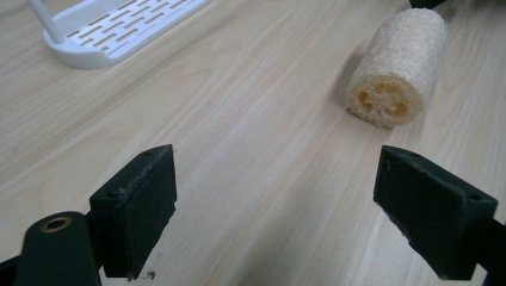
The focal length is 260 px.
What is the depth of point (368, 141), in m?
0.179
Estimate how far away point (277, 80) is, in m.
0.205
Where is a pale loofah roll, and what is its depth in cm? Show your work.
Pixel: (389, 91)
Edge pixels: (367, 50), (434, 83)
Size in the image = sqrt((434 - 367)**2 + (83 - 50)**2) = 75 px
Real size ~ 4.6 cm
Depth = focal length * real size / size in the image = 260 * 4.6 / 75 = 15.9 cm
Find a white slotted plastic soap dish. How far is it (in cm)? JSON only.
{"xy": [97, 32], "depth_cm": 22.2}
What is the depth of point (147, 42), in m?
0.220
